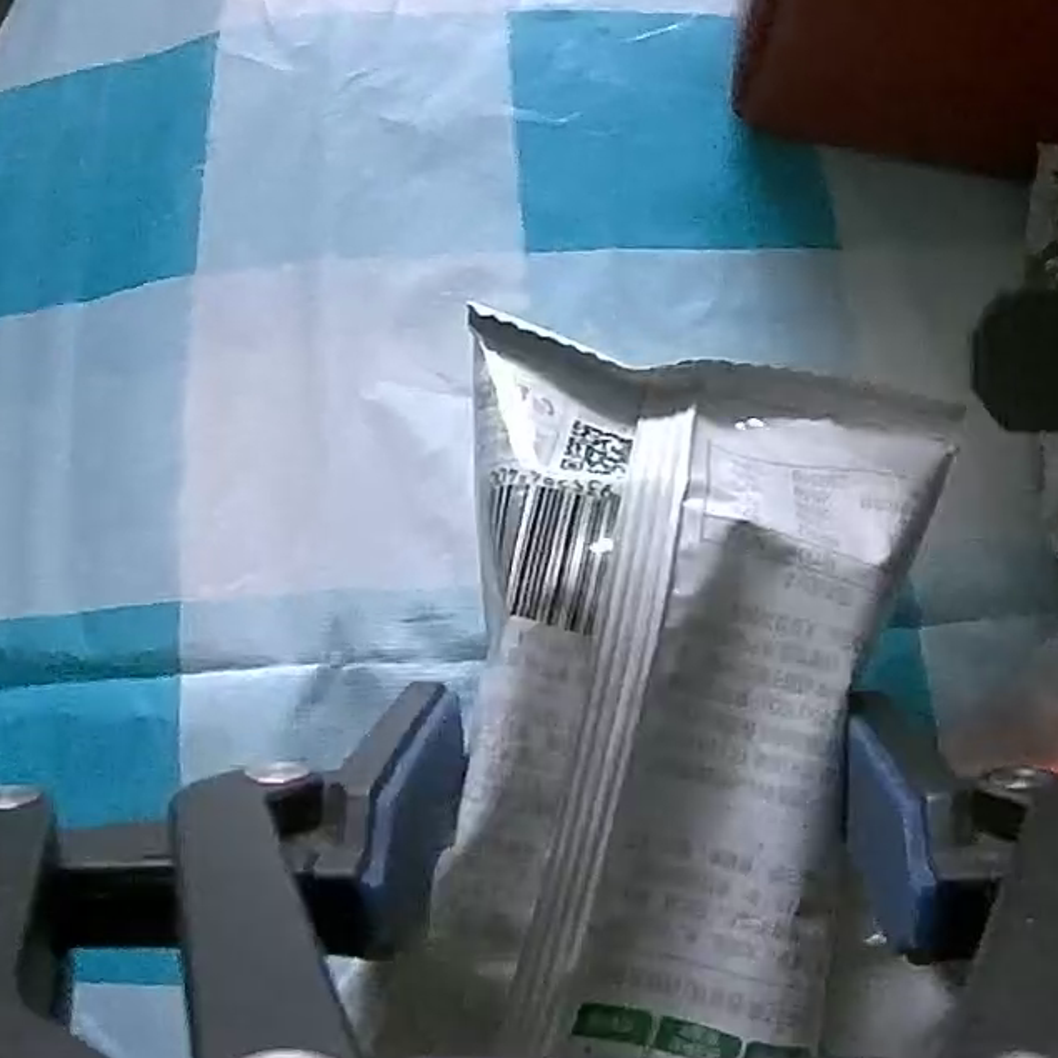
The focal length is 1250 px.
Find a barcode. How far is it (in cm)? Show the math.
Location: (557, 530)
Edges: (538, 621), (559, 479)
Apparent span = √((559 - 538)² + (621 - 479)²) = 144 px
Physical span ≈ 1.7 cm
Depth = focal length · physical span / apparent span = 1250 · 1.7 / 144 = 14.8 cm
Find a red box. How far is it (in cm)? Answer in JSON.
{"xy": [955, 4], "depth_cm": 18.6}
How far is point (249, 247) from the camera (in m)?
0.20
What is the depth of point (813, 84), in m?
0.21
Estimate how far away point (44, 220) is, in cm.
20.2
